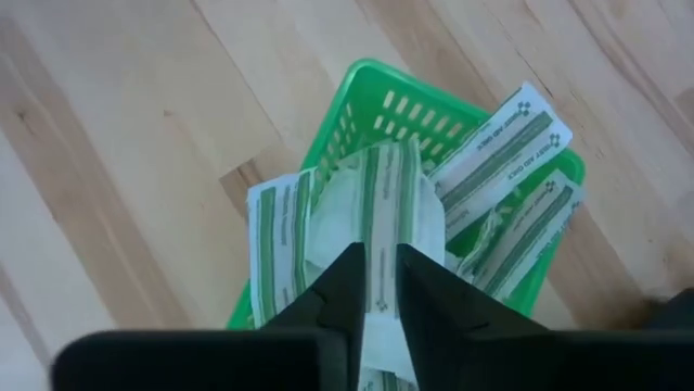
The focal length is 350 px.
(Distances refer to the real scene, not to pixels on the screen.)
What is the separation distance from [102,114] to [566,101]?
0.28 m

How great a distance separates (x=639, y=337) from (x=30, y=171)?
0.886ft

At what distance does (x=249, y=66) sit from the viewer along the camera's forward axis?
0.686ft

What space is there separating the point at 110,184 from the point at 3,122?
0.235 ft

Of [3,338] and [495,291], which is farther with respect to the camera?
[3,338]

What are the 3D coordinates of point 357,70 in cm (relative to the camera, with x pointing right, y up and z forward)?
(0.3, 5.4, 15.2)

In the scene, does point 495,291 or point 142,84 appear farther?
point 142,84

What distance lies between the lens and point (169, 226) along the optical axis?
19.9 cm

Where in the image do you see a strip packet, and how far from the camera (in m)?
[374,218], 0.150 m

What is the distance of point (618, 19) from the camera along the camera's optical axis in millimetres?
218

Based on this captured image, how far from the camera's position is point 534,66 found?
0.21 meters

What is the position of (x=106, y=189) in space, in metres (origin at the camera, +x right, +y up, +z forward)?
(-0.139, 0.004, 0.200)

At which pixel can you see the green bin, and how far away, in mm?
(403, 109), 172 mm

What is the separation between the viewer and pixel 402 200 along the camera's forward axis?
14.6 cm

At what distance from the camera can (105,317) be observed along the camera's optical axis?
19.4cm

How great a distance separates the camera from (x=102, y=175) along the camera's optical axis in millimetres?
201

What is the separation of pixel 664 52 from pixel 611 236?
0.12 m

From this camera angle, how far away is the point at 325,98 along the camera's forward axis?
0.21 m
